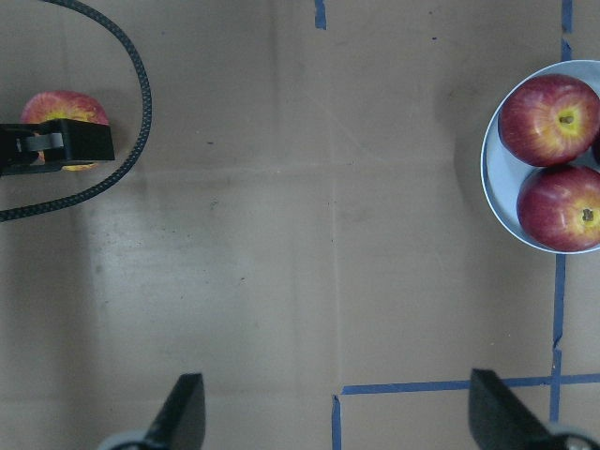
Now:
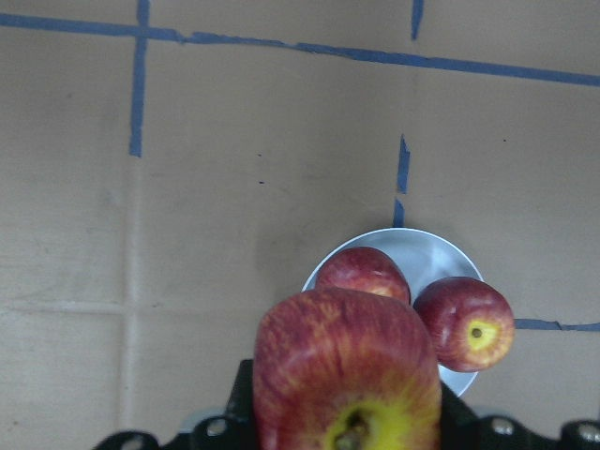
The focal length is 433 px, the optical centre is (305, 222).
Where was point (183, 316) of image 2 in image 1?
[375, 171]
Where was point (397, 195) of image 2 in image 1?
[563, 36]
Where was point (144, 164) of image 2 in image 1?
[330, 35]
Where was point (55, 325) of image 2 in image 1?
[268, 189]
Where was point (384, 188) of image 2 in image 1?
[550, 30]
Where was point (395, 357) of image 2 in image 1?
moved
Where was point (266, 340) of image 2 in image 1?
moved
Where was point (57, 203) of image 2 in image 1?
[260, 81]
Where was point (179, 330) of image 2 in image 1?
[373, 184]
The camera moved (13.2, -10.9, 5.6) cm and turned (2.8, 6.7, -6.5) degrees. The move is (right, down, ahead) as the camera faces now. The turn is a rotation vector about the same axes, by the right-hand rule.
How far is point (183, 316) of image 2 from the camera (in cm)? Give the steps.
Match in image 1: (375, 171)
Lens distortion: small
With the camera's turn undone = (375, 171) rotated by (-2.8, -6.7, 6.5) degrees = (328, 198)
Parallax in x = 328 − 183 = 145 px
Pixels from centre = 328 − 305 = 23 px
Depth = (focal length × move right − pixels from centre × move ahead) ÷ parallax = (433 × 13.2 − 23 × 5.6) ÷ 145 = (5715.6 − 128.8) ÷ 145 = 5586.8 ÷ 145 = 38.5 cm
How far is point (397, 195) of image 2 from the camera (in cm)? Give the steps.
Match in image 1: (563, 36)
Lens distortion: small
With the camera's turn undone = (563, 36) rotated by (-2.8, -6.7, 6.5) degrees = (511, 96)
Parallax in x = 511 − 397 = 114 px
Pixels from centre = 511 − 305 = 206 px
Depth = (focal length × move right − pixels from centre × move ahead) ÷ parallax = (433 × 13.2 − 206 × 5.6) ÷ 114 = (5715.6 − 1153.6) ÷ 114 = 4562 ÷ 114 = 40.0 cm
